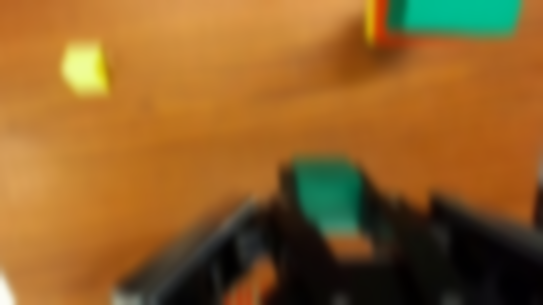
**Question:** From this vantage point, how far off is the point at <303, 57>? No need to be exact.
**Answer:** roughly 11 inches

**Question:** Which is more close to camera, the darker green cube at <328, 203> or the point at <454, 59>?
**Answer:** the darker green cube at <328, 203>

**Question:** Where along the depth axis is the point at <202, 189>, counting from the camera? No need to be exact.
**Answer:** roughly 13 inches

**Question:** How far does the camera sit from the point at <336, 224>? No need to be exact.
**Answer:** roughly 6 inches

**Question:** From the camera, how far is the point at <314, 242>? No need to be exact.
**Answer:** roughly 4 inches

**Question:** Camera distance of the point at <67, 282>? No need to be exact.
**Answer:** roughly 15 inches

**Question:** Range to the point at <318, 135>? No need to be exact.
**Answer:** roughly 12 inches

